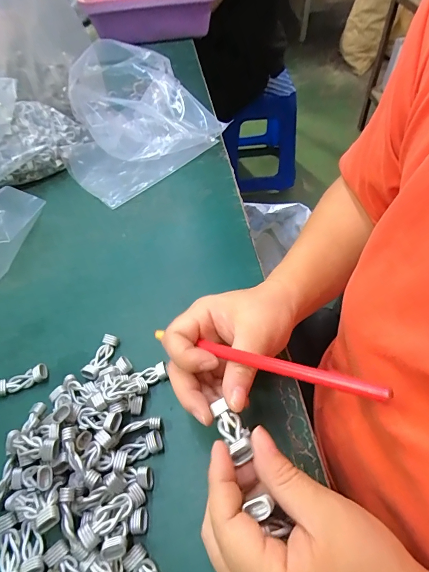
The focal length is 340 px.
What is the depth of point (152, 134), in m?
0.439
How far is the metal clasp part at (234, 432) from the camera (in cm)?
21.0
